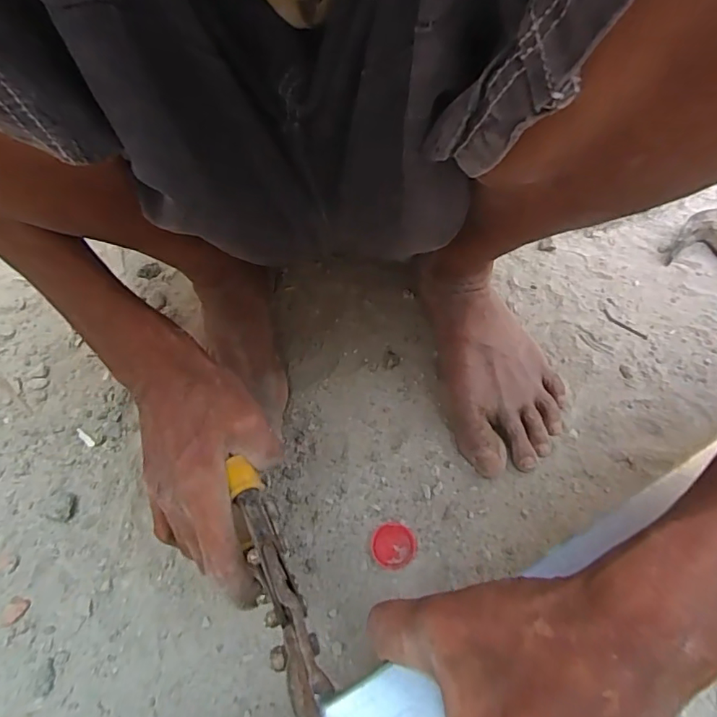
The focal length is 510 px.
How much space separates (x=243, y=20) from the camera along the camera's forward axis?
23.7cm

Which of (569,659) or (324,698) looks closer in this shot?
(569,659)

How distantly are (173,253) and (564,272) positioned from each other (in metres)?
0.368

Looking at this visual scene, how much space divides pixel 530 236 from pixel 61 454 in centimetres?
39.7

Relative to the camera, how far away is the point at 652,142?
0.529ft

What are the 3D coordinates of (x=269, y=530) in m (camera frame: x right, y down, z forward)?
(-0.046, 0.089, 0.264)

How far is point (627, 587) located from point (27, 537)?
0.406 meters

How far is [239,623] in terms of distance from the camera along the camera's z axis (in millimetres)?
343

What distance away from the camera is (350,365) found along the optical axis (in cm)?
45.7

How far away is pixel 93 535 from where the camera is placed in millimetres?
382

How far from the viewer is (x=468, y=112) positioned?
0.167 meters

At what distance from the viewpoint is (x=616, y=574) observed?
0.178 m

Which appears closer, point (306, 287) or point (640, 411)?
point (640, 411)

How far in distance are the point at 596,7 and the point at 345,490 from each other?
338 mm

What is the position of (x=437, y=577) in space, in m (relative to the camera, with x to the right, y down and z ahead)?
(0.055, 0.152, 0.353)

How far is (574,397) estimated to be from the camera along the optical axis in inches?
16.79

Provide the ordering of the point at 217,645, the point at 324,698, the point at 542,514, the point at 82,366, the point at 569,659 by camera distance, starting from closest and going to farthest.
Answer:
the point at 569,659 → the point at 324,698 → the point at 217,645 → the point at 542,514 → the point at 82,366

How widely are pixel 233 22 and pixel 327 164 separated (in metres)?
0.086

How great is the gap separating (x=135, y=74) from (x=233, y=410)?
16.8 cm

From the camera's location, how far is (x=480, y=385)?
1.319 feet

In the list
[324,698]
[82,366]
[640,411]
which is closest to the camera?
[324,698]

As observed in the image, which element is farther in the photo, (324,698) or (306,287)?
(306,287)

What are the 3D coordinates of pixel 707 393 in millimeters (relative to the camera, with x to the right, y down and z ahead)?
(293, 29, 427)
